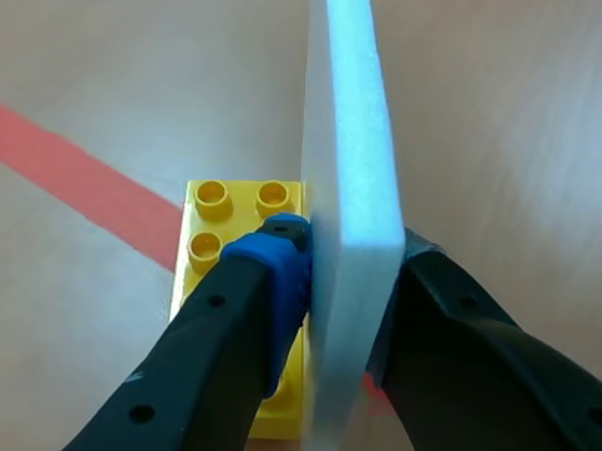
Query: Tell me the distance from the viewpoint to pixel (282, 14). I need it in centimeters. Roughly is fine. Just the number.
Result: 25
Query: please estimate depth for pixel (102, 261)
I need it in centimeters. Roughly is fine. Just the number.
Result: 19
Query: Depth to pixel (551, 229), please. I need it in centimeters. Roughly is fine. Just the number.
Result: 19
